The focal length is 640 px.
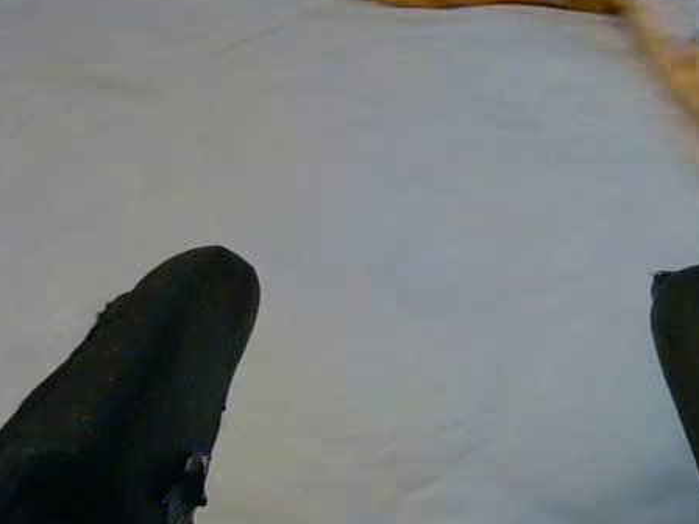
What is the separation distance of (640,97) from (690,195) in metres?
0.128

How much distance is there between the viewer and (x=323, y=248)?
414mm

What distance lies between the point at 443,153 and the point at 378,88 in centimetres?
12.7

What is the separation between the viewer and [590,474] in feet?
0.964

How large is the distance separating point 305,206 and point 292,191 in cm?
2.4

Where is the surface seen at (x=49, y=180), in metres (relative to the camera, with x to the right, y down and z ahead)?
(-0.243, -0.067, 0.536)

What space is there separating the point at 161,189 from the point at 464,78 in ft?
0.893

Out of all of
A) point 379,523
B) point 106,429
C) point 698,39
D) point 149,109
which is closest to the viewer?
point 106,429

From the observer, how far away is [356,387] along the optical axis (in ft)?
1.088

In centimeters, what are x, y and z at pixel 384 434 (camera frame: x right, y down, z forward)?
(1.7, 8.4, 31.3)

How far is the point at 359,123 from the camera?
52.5cm

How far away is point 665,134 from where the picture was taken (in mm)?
443

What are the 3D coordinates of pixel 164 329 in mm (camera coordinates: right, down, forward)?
(-21, 8, 76)

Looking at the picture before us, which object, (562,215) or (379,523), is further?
(562,215)

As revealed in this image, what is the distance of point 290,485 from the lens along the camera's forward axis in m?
0.304

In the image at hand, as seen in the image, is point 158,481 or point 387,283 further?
point 387,283

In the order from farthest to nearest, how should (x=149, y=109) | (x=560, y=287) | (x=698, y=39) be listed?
(x=149, y=109), (x=698, y=39), (x=560, y=287)

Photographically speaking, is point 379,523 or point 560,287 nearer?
point 379,523

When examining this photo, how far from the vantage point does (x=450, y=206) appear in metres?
0.425

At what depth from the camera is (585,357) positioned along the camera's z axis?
0.323 metres

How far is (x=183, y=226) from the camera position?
45.7 centimetres

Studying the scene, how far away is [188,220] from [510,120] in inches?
10.04

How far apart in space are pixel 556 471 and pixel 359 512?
3.66 inches
